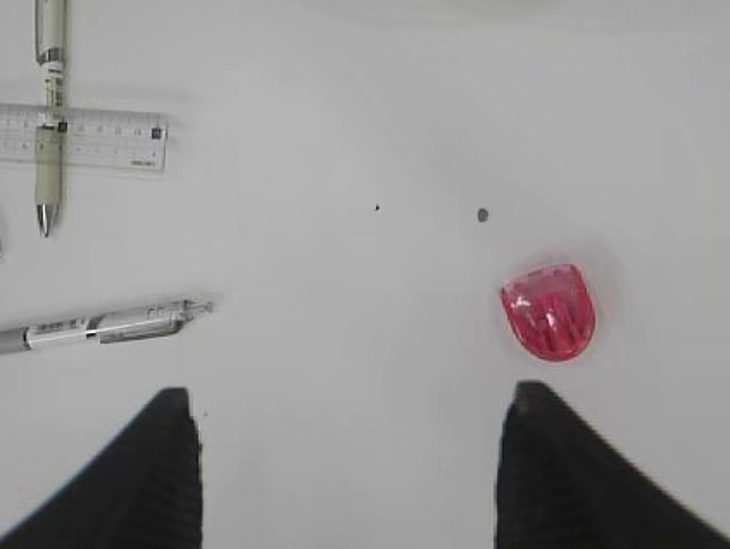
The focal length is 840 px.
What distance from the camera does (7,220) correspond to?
1.440 ft

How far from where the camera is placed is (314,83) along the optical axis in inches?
16.17

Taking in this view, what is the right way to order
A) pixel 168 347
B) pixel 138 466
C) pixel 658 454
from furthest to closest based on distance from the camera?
1. pixel 168 347
2. pixel 658 454
3. pixel 138 466

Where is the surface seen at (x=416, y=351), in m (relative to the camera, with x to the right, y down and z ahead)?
(0.024, 0.036, 0.401)

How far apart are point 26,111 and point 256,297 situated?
0.15 metres

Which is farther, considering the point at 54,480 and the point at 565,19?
the point at 54,480

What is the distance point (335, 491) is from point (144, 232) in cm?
15.8

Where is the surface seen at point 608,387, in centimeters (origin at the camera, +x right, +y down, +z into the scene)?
(10.9, 5.0, 38.6)

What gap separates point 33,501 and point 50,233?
135mm

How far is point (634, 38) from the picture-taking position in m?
0.39

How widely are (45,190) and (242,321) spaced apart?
0.12 meters

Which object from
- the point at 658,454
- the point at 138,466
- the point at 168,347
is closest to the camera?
the point at 138,466

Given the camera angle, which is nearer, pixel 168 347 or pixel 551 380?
pixel 551 380

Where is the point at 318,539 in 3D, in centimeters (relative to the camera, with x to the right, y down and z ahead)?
(-2.2, 12.5, 40.8)

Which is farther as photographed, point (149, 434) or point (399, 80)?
point (399, 80)

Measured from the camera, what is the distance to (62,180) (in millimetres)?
433

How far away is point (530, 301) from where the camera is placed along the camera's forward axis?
1.233 feet

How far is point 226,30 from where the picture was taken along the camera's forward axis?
1.374ft

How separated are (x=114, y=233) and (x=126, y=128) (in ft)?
0.18

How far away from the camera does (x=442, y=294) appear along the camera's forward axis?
399 mm

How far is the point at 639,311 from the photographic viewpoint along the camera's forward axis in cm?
38.4

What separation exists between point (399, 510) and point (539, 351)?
0.331 ft

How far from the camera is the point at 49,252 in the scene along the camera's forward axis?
17.10 inches
